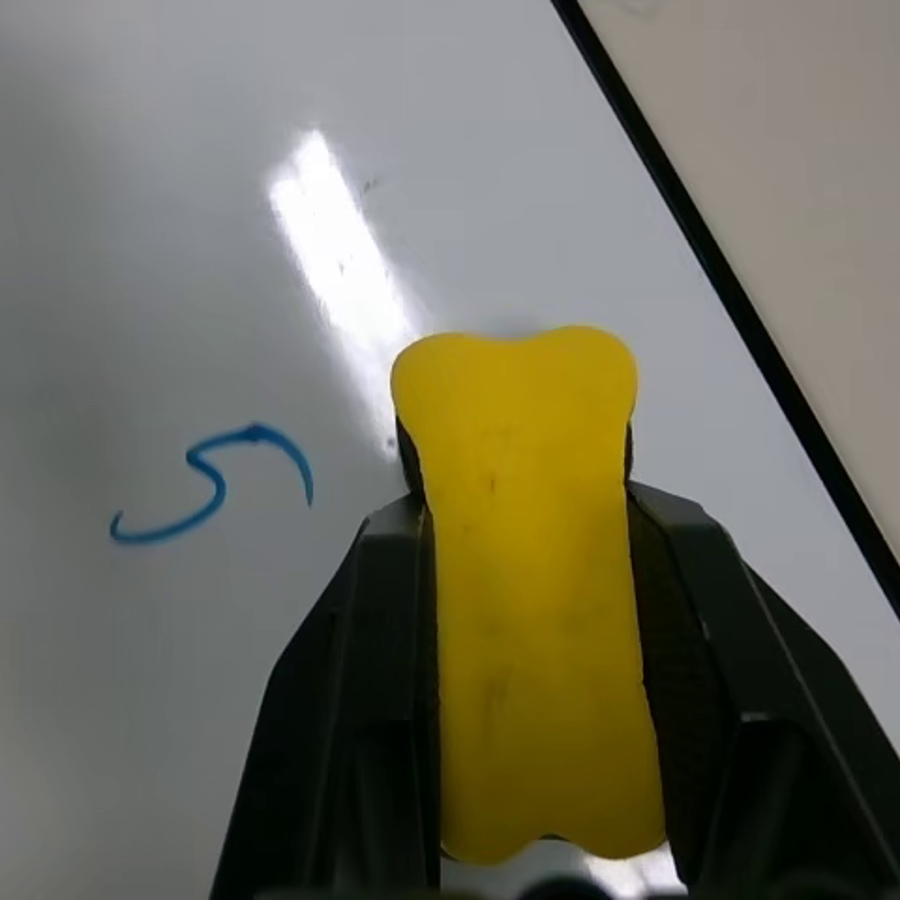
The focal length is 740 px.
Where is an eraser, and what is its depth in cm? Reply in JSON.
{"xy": [529, 600], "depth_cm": 8.5}
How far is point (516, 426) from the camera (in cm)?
9.5
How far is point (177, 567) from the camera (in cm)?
12.2
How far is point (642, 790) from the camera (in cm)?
7.8
